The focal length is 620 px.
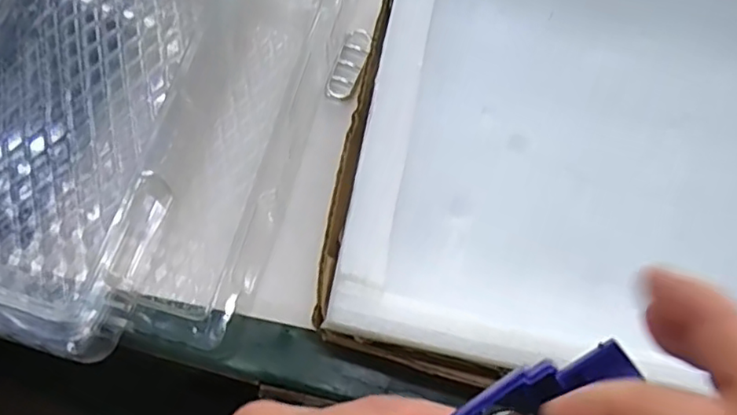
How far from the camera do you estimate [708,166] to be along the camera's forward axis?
35.1 centimetres

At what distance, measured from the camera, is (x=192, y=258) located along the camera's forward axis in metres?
0.360

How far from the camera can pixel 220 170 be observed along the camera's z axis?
0.374 meters

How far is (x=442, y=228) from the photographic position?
31.5 cm

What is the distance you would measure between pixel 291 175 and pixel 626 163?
19.5 centimetres

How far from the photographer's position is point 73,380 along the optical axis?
84.9 centimetres

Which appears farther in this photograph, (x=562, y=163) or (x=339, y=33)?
(x=339, y=33)

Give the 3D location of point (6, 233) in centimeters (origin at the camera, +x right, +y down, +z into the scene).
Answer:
(-18.8, 1.4, 32.0)

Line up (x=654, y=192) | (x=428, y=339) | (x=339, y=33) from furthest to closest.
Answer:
(x=339, y=33), (x=654, y=192), (x=428, y=339)

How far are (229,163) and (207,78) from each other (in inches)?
2.07

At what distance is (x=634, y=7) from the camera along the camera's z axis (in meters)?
0.375

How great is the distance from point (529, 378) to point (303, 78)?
243mm

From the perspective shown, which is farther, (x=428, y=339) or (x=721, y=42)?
(x=721, y=42)

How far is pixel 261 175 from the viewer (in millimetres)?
362

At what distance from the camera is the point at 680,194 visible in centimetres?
34.4

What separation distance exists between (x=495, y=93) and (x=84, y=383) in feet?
2.503

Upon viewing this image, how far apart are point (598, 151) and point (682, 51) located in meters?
0.088

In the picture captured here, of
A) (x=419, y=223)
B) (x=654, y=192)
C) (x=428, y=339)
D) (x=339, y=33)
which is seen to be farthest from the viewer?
(x=339, y=33)

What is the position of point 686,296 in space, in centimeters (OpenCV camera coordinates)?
(10.3, 2.9, 19.9)

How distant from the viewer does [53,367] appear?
2.726ft

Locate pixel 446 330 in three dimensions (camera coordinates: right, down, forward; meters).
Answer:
(0.035, 0.056, 0.279)

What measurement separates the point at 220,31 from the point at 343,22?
0.082 meters

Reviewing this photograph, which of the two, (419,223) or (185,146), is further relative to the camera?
(185,146)
